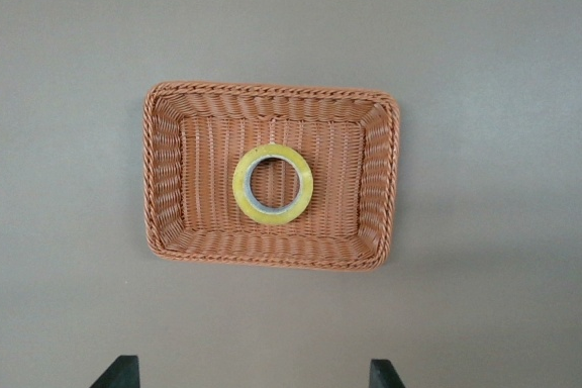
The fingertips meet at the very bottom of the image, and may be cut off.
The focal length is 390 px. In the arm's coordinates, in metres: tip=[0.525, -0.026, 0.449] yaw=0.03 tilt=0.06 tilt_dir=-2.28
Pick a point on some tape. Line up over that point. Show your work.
Tape: pixel (267, 215)
Where the gripper would land: (285, 234)
Offset right in the image ≈ -0.024 m
Offset up in the image ≈ 0.034 m
Image right, in the arm's axes = (cos(yaw), sin(yaw)) = (cos(0.03), sin(0.03)) = (1.000, 0.030)
Image up, in the arm's axes = (-sin(yaw), cos(yaw)) = (-0.030, 1.000)
Move = offset right × image right + offset up × image up = -0.024 × (1.000, 0.030) + 0.034 × (-0.030, 1.000) = (-0.025, 0.033) m
Target = tip + move = (0.525, -0.026) + (-0.025, 0.033) = (0.500, 0.007) m
Length of the move = √((-0.025)² + 0.033²) = 0.041 m
Lined up already (within 0.02 m)? 0.041 ≥ 0.02, so no
